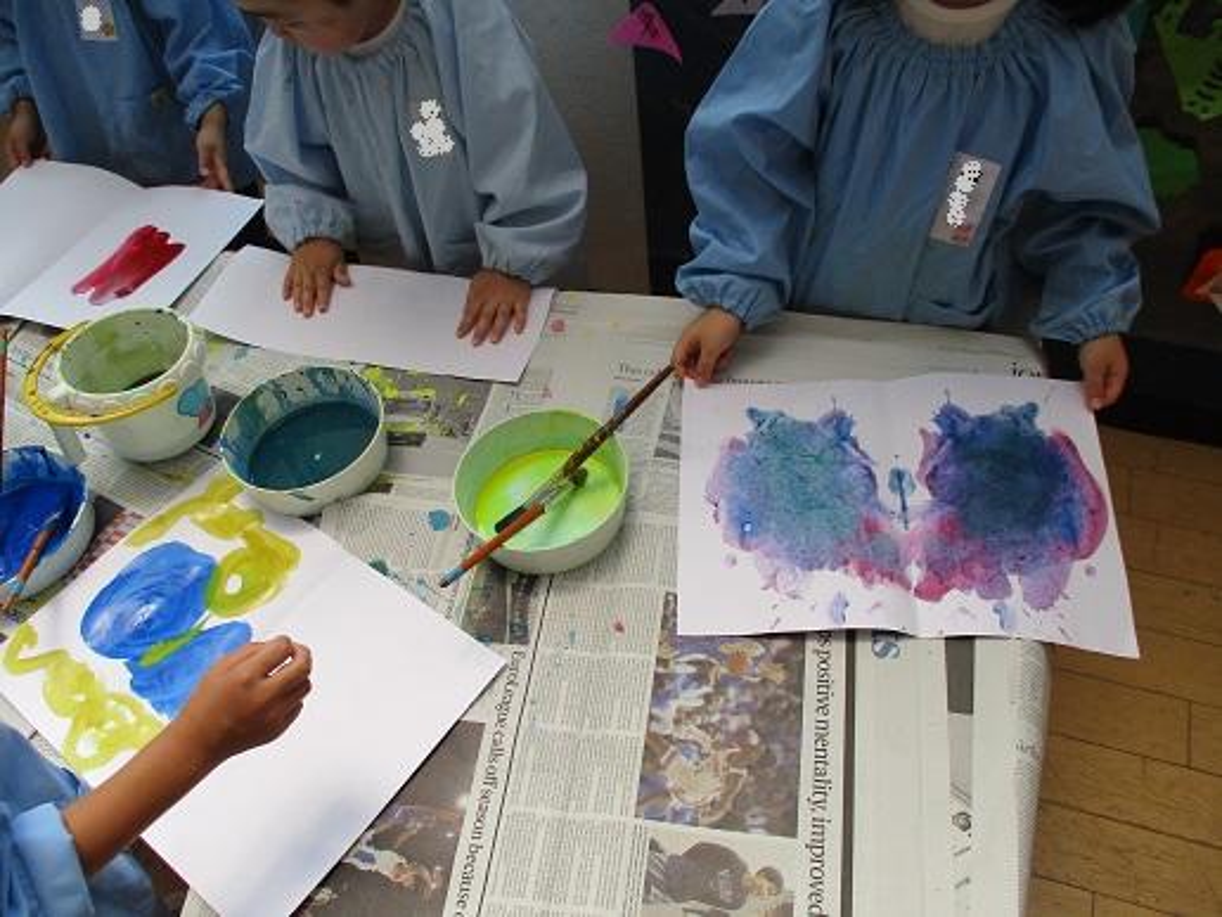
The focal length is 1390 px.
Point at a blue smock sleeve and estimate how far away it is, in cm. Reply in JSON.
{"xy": [1090, 200], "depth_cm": 115.5}
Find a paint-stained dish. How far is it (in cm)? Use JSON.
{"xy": [126, 385], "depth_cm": 125.3}
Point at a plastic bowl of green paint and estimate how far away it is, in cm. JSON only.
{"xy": [524, 472], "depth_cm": 116.2}
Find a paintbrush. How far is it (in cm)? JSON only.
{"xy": [590, 444], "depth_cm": 112.1}
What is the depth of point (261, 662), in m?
0.962
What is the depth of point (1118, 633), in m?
1.010
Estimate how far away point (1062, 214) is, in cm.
119.3
